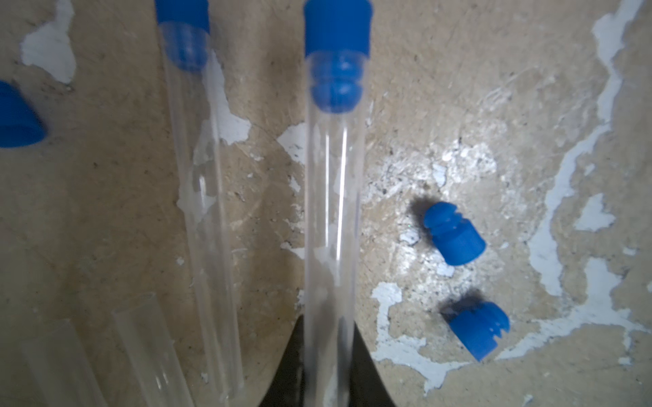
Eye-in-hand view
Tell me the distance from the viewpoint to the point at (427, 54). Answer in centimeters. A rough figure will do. ~9 centimeters.
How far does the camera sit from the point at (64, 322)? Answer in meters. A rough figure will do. ~0.11 meters.
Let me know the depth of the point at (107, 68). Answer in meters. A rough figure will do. ~0.09 meters.
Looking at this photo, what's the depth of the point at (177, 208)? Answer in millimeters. ~97 millimeters.
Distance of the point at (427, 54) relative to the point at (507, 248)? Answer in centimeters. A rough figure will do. ~8 centimeters.
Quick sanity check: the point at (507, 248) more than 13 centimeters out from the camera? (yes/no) No.
